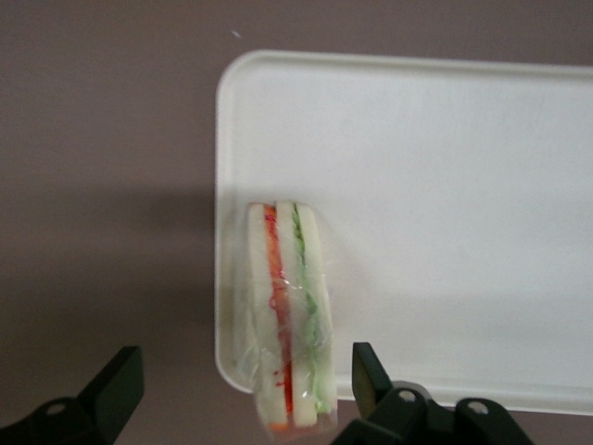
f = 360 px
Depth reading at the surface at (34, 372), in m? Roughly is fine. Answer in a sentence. The camera is 0.31 m from the surface at (34, 372).
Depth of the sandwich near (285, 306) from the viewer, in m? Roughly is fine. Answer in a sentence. The sandwich near (285, 306) sits about 0.20 m away.
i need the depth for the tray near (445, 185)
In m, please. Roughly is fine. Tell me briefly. 0.26 m from the camera.
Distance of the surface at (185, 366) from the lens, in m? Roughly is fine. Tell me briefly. Roughly 0.30 m from the viewpoint.
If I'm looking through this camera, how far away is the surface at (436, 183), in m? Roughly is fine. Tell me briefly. Around 0.26 m.
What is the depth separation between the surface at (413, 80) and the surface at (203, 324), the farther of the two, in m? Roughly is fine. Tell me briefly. 0.04 m.
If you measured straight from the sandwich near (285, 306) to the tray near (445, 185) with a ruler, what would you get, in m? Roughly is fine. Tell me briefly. About 0.15 m apart.
